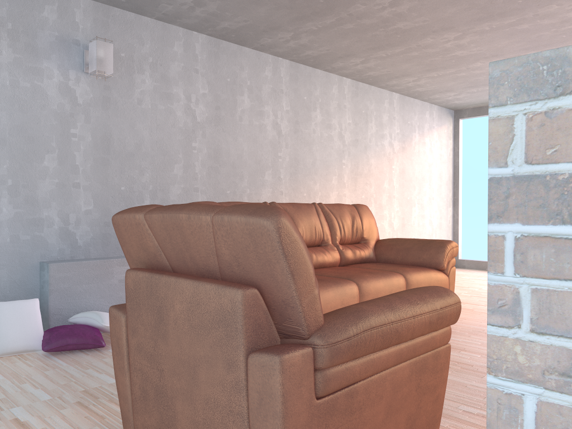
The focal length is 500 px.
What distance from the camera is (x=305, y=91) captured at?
537 cm

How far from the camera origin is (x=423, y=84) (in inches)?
242

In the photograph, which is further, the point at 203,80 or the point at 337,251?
the point at 203,80

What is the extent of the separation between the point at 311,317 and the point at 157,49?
136 inches

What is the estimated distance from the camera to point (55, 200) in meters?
3.54

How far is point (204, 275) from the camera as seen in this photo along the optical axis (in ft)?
4.88

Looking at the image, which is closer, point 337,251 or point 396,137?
point 337,251

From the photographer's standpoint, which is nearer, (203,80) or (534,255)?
(534,255)

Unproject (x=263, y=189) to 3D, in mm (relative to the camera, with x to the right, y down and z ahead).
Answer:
(-226, -249, 4954)

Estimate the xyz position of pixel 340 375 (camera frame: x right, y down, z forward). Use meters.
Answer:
(0.14, 0.43, 1.31)

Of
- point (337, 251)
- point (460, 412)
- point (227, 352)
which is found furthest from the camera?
point (337, 251)

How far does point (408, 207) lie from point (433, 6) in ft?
11.3

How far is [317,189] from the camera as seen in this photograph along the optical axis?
552 cm

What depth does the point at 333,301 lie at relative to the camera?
2976 mm

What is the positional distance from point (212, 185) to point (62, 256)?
1439 millimetres

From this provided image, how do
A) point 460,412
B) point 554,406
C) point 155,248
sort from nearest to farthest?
point 554,406
point 155,248
point 460,412

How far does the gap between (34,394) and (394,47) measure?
410 cm

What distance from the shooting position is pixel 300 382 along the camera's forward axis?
4.01 ft

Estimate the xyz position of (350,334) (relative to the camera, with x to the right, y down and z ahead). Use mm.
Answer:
(172, 321, 1320)

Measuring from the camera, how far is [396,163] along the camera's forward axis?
6643mm

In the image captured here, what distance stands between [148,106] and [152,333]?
2.87 meters

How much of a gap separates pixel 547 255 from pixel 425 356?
1302 millimetres

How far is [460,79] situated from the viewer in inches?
234
